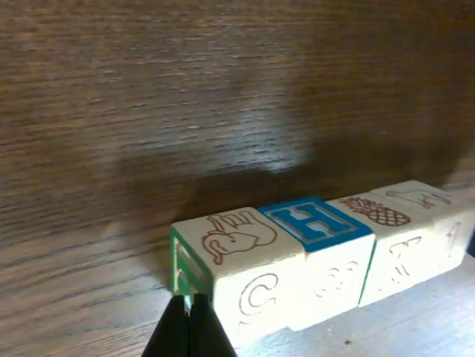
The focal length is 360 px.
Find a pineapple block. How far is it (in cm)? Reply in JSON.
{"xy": [402, 227], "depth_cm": 12.3}
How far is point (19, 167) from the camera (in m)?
0.089
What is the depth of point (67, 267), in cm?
10.5
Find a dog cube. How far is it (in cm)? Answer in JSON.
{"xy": [336, 238], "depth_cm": 11.1}
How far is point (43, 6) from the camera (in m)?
0.079
